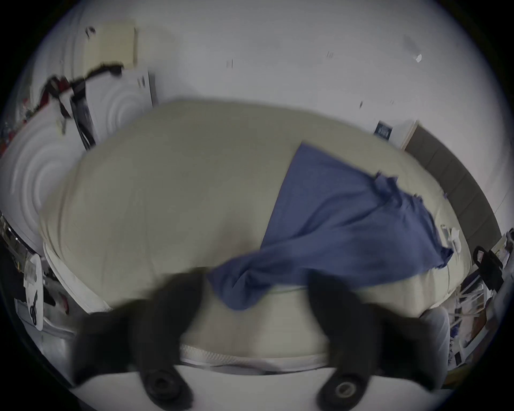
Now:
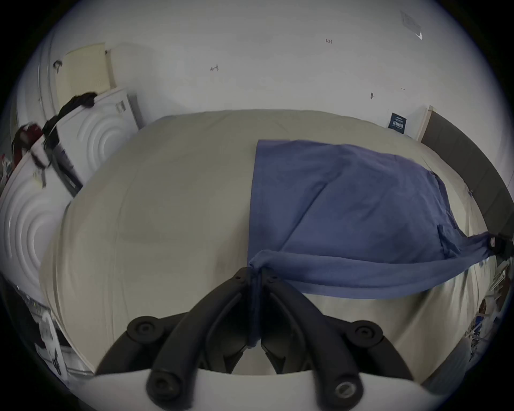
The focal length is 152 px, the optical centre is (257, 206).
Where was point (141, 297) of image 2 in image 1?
[166, 196]
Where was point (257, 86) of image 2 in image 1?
[263, 83]
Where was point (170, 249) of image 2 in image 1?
[194, 169]
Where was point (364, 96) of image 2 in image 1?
[354, 103]
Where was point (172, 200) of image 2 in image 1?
[195, 145]
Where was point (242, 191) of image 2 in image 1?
[247, 146]
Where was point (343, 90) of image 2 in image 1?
[336, 96]
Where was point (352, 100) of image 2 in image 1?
[343, 105]
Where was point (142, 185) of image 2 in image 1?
[168, 137]
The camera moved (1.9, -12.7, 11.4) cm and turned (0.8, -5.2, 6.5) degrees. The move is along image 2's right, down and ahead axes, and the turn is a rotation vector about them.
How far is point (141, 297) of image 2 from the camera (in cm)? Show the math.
In image 1: (166, 196)
Lens distortion: too large to triangulate
Depth: about 14.9 cm
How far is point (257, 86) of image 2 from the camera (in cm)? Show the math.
In image 1: (263, 83)
Lens distortion: too large to triangulate
Depth: about 69.5 cm
